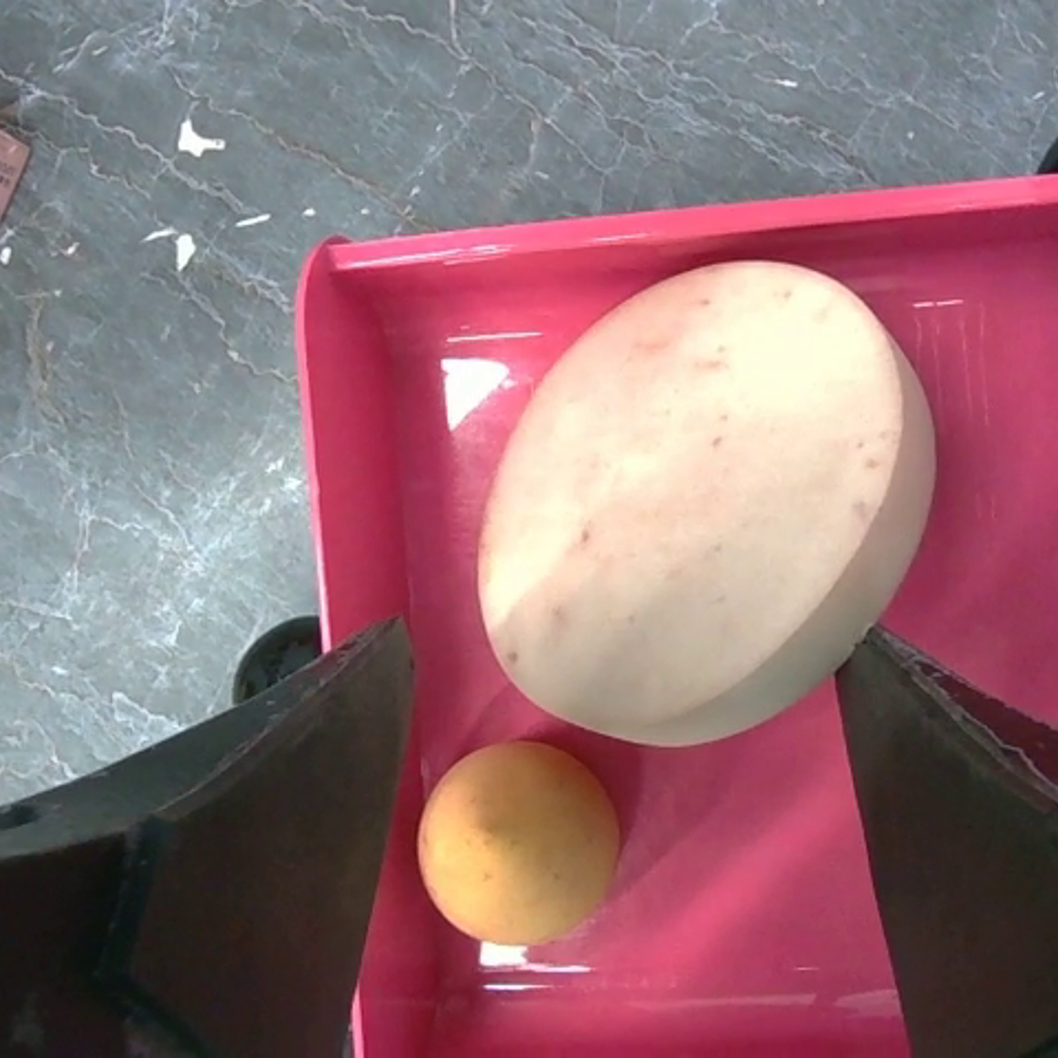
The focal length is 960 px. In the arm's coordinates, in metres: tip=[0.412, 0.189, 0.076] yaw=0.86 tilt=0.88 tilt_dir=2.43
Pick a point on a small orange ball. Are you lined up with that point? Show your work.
Small orange ball: at (519, 840)
Where the gripper would land, going straight down: (622, 638)
Offset right in the picture ≈ -0.019 m
Offset up in the picture ≈ -0.039 m
Picture right, in the arm's axes = (cos(yaw), sin(yaw)) = (cos(0.86), sin(0.86)) = (0.652, 0.758)
Picture up, in the arm's axes = (-sin(yaw), cos(yaw)) = (-0.758, 0.652)
Move = offset right · picture right + offset up · picture up = -0.019 · (0.652, 0.758) + (-0.039) · (-0.758, 0.652) = (0.017, -0.040) m
Target = tip + move = (0.412, 0.189) + (0.017, -0.040) = (0.429, 0.149) m
Distance to move = √(0.017² + (-0.040)²) = 0.043 m
Lined up (within 0.02 m)? 0.043 ≥ 0.02, so no
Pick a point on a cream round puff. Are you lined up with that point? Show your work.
Cream round puff: at (706, 503)
Where the gripper would land, going straight down: (622, 638)
Offset right in the picture ≈ 0.013 m
Offset up in the picture ≈ 0.020 m
Picture right, in the arm's axes = (cos(yaw), sin(yaw)) = (cos(0.86), sin(0.86)) = (0.652, 0.758)
Picture up, in the arm's axes = (-sin(yaw), cos(yaw)) = (-0.758, 0.652)
Move = offset right · picture right + offset up · picture up = 0.013 · (0.652, 0.758) + 0.020 · (-0.758, 0.652) = (-0.007, 0.023) m
Target = tip + move = (0.412, 0.189) + (-0.007, 0.023) = (0.405, 0.212) m
Distance to move = √((-0.007)² + 0.023²) = 0.024 m
Lined up (within 0.02 m)? 0.024 ≥ 0.02, so no
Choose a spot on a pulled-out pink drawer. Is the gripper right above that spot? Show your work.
Pulled-out pink drawer: at (1026, 441)
Where the gripper would land, going straight down: (622, 638)
Offset right in the picture ≈ 0.083 m
Offset up in the picture ≈ 0.035 m
Picture right, in the arm's axes = (cos(yaw), sin(yaw)) = (cos(0.86), sin(0.86)) = (0.652, 0.758)
Picture up, in the arm's axes = (-sin(yaw), cos(yaw)) = (-0.758, 0.652)
Move = offset right · picture right + offset up · picture up = 0.083 · (0.652, 0.758) + 0.035 · (-0.758, 0.652) = (0.028, 0.086) m
Target = tip + move = (0.412, 0.189) + (0.028, 0.086) = (0.440, 0.275) m
Distance to move = √(0.028² + 0.086²) = 0.090 m
Lined up (within 0.02 m)? 0.090 ≥ 0.02, so no
